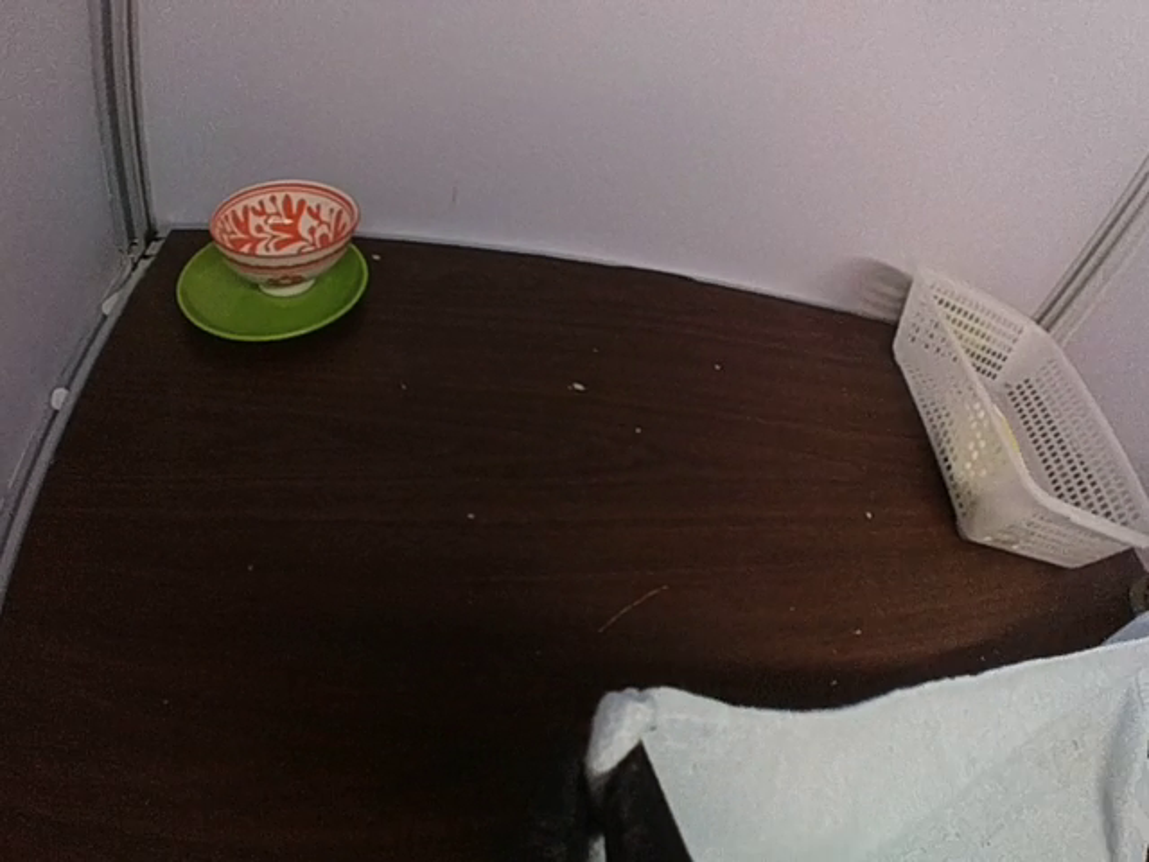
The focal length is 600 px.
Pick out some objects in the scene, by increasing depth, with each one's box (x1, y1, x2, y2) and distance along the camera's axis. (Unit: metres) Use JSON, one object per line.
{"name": "green plate", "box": [176, 244, 368, 341], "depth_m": 0.380}
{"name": "red patterned bowl", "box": [210, 180, 359, 296], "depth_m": 0.426}
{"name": "white plastic basket", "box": [894, 271, 1149, 567], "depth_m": 0.580}

